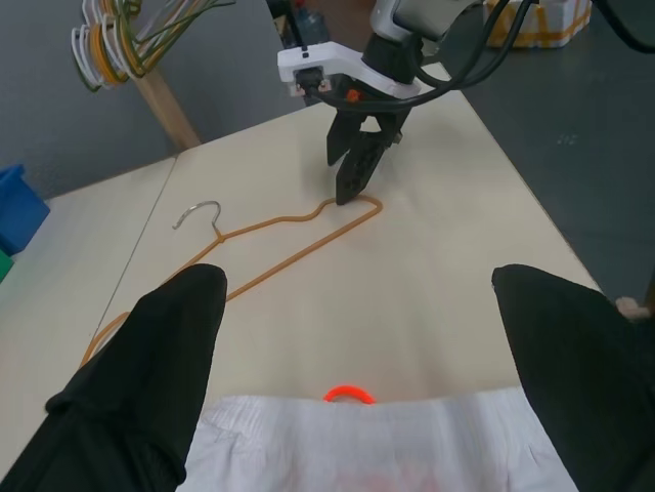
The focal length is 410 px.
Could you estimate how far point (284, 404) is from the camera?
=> About 0.238 meters
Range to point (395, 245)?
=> About 0.313 meters
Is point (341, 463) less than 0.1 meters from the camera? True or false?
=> False
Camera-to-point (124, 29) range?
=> About 0.422 meters
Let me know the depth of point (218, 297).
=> About 0.097 meters
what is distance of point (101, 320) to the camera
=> About 0.375 meters
